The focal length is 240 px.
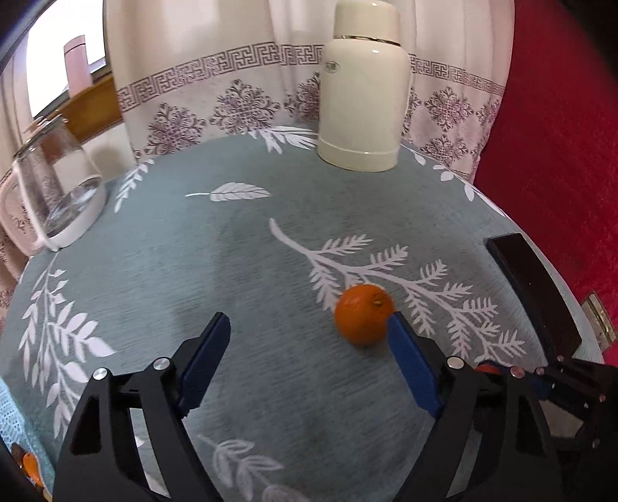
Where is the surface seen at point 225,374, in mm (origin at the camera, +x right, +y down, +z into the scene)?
(-53, 80, 136)

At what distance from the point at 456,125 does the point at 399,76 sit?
20.62 inches

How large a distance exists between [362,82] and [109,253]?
1.176ft

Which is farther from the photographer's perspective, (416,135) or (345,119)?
(416,135)

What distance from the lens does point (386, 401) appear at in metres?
0.121

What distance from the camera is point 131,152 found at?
38.4 cm

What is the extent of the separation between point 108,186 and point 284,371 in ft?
1.489

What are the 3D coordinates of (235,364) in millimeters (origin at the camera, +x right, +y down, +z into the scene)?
(-48, 74, 141)

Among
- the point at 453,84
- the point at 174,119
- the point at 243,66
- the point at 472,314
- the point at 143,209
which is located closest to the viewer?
the point at 472,314

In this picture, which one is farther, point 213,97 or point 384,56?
point 213,97

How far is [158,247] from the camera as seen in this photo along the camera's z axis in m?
0.212

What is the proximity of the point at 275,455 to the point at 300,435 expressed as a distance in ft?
0.068

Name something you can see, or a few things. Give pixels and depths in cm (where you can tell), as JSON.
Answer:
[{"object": "blue lace basket", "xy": [8, 417]}, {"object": "glass kettle", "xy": [53, 182]}, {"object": "cream thermos", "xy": [365, 89], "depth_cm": 22.7}, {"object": "orange", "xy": [362, 314], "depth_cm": 13.4}]

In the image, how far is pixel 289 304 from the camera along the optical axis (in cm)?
17.1

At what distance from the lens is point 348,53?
200mm

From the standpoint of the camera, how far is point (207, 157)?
34.0 cm

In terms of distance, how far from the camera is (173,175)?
0.310 metres

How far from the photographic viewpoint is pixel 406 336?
9.2 cm
